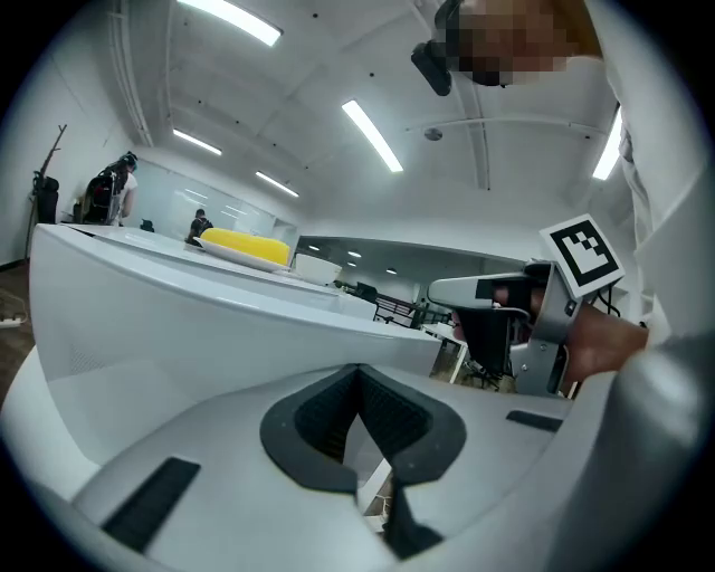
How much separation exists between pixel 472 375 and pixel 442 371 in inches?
27.30

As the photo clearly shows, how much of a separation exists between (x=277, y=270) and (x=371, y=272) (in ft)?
17.606

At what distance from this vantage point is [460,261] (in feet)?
15.083

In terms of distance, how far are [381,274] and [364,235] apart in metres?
1.795

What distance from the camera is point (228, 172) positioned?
3528mm

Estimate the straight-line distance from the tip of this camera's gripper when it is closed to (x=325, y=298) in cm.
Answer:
16.3

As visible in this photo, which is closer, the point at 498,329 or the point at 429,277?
the point at 498,329

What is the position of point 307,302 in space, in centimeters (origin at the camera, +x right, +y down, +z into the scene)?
(-7.1, 2.6, 23.7)

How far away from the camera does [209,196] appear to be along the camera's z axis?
337.2cm

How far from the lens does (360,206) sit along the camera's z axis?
4.228m

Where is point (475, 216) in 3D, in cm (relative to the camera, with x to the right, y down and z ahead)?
(213.9, -122.6, 256.3)

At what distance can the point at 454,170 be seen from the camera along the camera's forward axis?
2.563 m

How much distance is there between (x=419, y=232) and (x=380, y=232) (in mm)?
922

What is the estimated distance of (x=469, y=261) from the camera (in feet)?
15.062

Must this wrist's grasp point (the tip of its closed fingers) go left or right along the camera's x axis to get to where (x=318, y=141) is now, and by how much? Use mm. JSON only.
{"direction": "left", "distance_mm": 841}

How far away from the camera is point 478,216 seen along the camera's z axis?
2527 millimetres

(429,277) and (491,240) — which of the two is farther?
(429,277)

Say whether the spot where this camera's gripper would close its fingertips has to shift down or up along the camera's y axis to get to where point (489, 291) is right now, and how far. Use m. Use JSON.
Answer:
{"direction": "up", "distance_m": 0.047}

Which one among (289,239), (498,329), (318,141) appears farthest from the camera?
(289,239)

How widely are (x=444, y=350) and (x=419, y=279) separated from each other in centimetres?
217.6

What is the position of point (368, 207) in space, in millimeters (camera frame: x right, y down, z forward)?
(288, -1957, 4070)

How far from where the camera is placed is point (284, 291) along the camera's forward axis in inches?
8.16

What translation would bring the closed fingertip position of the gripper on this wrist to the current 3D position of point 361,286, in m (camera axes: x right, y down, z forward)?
(0.051, -0.020, 2.018)

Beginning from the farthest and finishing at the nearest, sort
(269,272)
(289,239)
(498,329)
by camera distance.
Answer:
(289,239) > (269,272) > (498,329)

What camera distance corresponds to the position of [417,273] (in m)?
4.906

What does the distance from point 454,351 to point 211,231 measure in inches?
219.29

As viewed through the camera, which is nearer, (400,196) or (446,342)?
(400,196)
